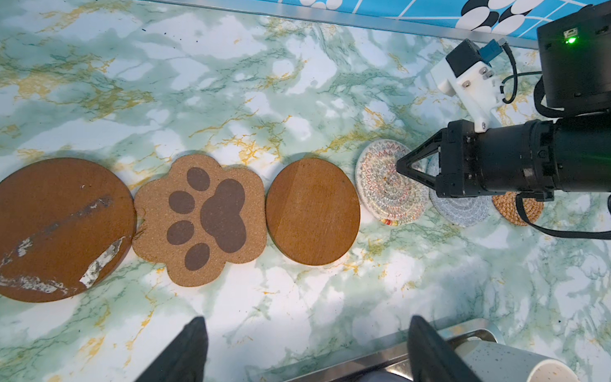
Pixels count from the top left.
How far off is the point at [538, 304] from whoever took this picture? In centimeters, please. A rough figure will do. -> Maybe 40cm.
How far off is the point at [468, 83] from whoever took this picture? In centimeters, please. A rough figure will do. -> Maybe 28cm.
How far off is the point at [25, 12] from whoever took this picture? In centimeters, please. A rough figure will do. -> Maybe 26cm.
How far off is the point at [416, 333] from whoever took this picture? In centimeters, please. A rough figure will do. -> Maybe 9cm.
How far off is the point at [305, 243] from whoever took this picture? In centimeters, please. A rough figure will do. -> Maybe 30cm.
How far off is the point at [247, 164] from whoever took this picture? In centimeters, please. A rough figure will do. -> Maybe 31cm.
